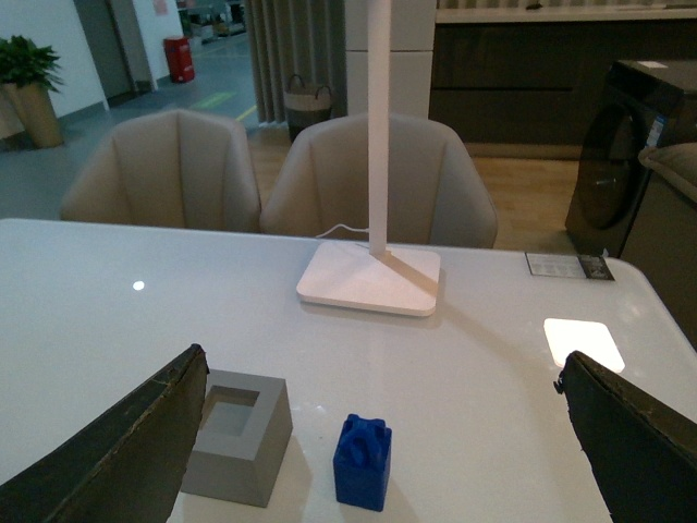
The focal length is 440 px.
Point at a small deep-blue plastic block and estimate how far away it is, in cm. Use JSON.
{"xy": [362, 457], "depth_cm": 37.2}
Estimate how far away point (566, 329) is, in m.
0.623
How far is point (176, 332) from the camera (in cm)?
62.2
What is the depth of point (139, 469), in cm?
7.3
